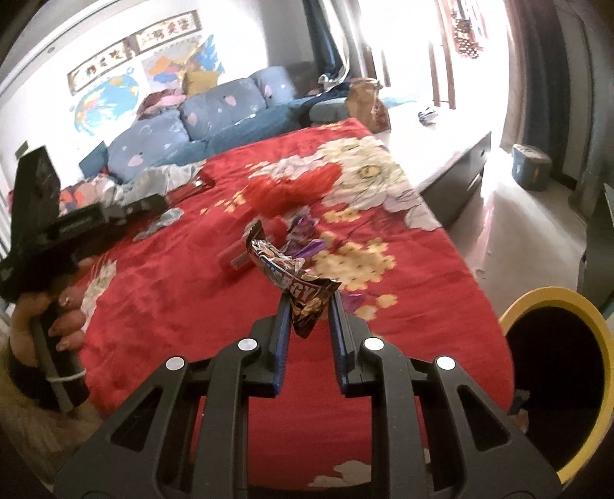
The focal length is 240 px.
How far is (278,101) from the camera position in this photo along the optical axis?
8.116ft

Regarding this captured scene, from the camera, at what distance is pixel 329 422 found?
12.9 cm

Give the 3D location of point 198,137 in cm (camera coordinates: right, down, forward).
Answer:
(-118.1, -115.6, 219.3)

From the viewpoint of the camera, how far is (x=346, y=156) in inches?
17.29

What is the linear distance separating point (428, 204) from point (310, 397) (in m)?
0.651

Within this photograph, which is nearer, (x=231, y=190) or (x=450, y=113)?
(x=231, y=190)

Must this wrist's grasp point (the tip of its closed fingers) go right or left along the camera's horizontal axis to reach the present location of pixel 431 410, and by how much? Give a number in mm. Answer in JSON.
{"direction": "right", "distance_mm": 39}

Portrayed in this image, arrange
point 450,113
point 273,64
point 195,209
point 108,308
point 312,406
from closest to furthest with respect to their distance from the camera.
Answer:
point 312,406 → point 108,308 → point 195,209 → point 450,113 → point 273,64

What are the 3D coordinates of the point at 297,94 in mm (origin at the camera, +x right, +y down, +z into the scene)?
(-117, -1889, 2550)

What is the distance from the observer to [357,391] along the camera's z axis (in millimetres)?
65

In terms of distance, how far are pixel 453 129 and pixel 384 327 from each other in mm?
1166

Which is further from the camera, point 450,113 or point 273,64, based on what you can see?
point 273,64

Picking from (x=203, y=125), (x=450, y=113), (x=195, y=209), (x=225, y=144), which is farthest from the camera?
(x=203, y=125)

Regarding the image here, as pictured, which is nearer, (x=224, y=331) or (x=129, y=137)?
(x=224, y=331)

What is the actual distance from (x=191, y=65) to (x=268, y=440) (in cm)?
326.8

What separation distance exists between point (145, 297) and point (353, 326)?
0.307m

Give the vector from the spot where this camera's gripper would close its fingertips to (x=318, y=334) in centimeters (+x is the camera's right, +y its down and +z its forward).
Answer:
(0.8, 3.9, 5.9)

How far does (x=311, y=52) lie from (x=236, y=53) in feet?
3.295

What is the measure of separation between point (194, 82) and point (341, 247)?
2995 mm

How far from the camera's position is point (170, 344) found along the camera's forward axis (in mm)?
205

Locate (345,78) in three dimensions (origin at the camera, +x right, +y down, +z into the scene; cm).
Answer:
(43.1, -186.5, 217.1)

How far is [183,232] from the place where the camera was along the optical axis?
1.231 ft

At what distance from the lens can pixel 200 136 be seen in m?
2.192

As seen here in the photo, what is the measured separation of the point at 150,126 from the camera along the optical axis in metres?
1.896

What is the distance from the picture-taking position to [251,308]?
0.227 metres

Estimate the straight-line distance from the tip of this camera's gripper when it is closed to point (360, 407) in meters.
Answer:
0.084

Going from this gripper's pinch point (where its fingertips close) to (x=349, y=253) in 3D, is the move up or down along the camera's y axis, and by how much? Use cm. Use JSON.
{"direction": "up", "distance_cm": 2.7}
